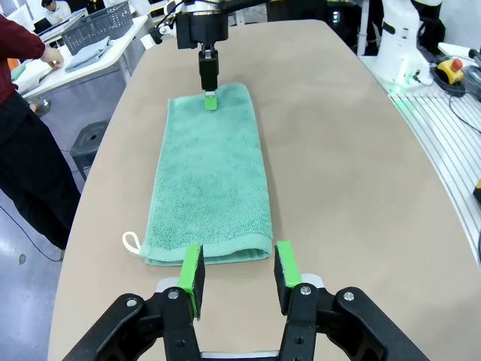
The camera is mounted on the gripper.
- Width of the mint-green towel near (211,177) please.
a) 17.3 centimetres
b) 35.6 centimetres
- a)
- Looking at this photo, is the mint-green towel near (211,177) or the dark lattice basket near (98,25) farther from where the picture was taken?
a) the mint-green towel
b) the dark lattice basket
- b)
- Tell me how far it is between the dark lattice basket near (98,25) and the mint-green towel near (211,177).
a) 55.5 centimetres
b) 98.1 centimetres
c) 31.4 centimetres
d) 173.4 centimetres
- b)
